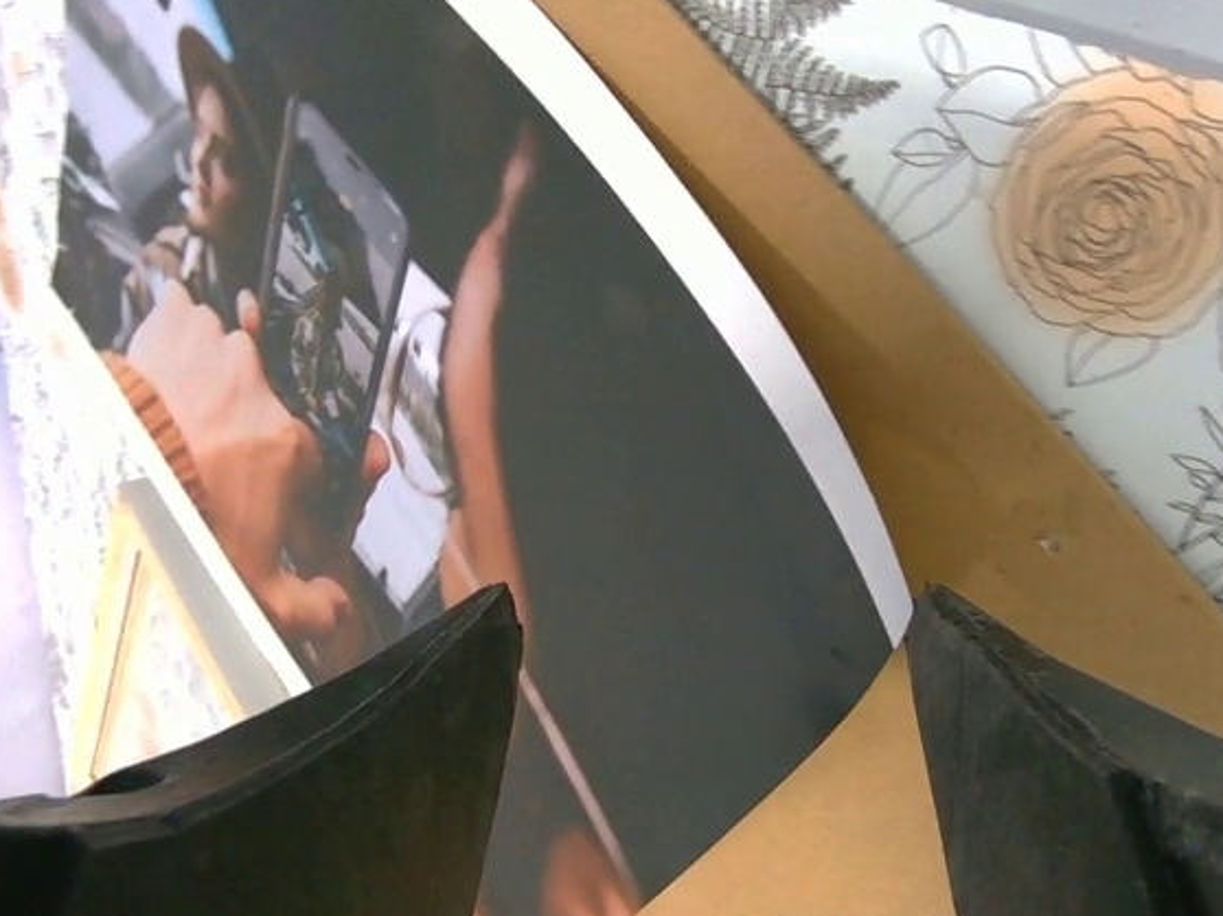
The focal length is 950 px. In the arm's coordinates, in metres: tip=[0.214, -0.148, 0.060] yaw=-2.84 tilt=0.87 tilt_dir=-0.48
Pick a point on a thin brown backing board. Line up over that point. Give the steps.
Thin brown backing board: pixel (807, 914)
Where the gripper would land: (879, 520)
Offset right in the image ≈ -0.018 m
Offset up in the image ≈ -0.108 m
Image right, in the arm's axes = (cos(yaw), sin(yaw)) = (cos(-2.84), sin(-2.84)) = (-0.955, -0.297)
Image up, in the arm's axes = (-sin(yaw), cos(yaw)) = (0.297, -0.955)
Move = offset right * image right + offset up * image up = -0.018 * (-0.955, -0.297) + (-0.108) * (0.297, -0.955) = (-0.015, 0.108) m
Target = tip + move = (0.214, -0.148) + (-0.015, 0.108) = (0.199, -0.040) m
Distance to move = sqrt((-0.015)^2 + 0.108^2) = 0.109 m
Lined up before the move (within 0.02 m)? 0.109 >= 0.02, so no
